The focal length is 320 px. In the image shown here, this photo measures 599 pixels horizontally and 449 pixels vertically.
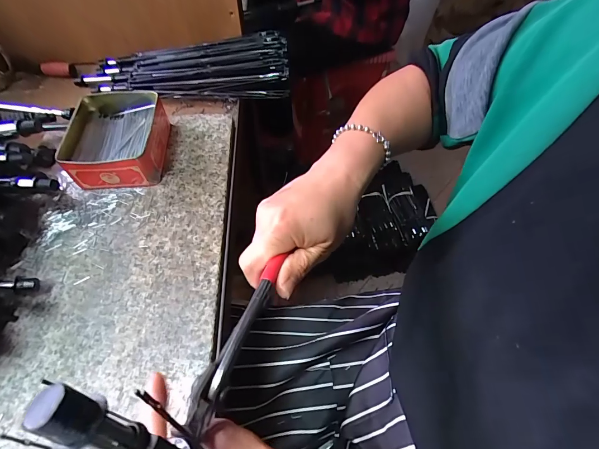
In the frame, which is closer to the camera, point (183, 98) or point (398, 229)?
point (183, 98)

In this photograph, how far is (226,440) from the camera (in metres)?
0.156

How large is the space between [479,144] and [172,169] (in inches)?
13.46

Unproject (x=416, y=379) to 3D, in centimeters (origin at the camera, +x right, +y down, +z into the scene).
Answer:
(11.1, 14.8, 30.2)

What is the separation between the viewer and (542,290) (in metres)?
0.192

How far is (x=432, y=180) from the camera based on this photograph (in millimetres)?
1396

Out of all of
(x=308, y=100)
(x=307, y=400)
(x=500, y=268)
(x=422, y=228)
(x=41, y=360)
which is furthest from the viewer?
(x=308, y=100)

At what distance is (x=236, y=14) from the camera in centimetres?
50.4

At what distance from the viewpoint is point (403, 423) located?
0.310 m

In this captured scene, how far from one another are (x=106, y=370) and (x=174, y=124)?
0.316m

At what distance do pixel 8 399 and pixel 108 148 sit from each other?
27.0 centimetres

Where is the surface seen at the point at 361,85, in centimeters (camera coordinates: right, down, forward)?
(22.8, -51.5, 116.8)

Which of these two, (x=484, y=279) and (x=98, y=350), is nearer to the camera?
(x=484, y=279)

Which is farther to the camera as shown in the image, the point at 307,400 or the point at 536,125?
the point at 307,400

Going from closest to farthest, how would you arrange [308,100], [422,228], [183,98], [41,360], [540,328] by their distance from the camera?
[540,328]
[41,360]
[183,98]
[422,228]
[308,100]

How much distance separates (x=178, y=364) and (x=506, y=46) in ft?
1.264

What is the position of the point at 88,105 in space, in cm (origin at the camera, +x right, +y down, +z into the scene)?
(-26.9, -15.2, 40.3)

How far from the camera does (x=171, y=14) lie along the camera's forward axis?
0.508 metres

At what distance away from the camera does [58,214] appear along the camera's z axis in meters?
0.361

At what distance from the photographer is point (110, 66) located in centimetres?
53.1

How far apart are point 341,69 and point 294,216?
975mm

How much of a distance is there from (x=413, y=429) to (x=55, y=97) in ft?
2.245

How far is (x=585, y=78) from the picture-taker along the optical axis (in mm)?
192
